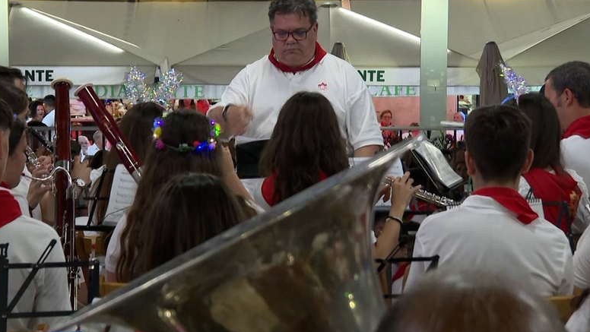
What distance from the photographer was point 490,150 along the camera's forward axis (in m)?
3.76

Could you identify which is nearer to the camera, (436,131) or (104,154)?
(104,154)

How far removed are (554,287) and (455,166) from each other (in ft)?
14.2

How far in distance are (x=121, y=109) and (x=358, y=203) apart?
11.1 meters

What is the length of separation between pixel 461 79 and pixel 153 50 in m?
5.63

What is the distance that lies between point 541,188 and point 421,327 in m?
3.75

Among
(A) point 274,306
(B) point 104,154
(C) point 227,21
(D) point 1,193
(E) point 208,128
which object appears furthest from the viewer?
(C) point 227,21

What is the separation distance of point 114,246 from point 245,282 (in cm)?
221

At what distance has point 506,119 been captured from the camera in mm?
3802

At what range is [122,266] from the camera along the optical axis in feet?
11.2

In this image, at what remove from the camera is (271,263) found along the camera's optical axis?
67.5 inches

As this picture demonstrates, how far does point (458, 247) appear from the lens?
356 centimetres

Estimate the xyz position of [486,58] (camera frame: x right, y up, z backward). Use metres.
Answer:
(1.91, 1.08, -9.93)

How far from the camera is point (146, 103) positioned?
5.53 metres

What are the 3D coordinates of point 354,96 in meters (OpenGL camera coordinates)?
(0.34, 0.40, -5.66)

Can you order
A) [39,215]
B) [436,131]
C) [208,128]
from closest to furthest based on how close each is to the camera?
1. [208,128]
2. [39,215]
3. [436,131]

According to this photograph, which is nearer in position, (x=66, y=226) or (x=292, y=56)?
(x=66, y=226)

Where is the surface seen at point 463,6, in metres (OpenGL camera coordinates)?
(2.91, 2.76, -17.15)

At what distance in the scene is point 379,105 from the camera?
58.1 ft

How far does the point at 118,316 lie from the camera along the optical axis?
5.50ft

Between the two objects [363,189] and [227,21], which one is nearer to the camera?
[363,189]

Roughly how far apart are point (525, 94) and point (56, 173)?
225 cm

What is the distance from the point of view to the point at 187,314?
68.4 inches
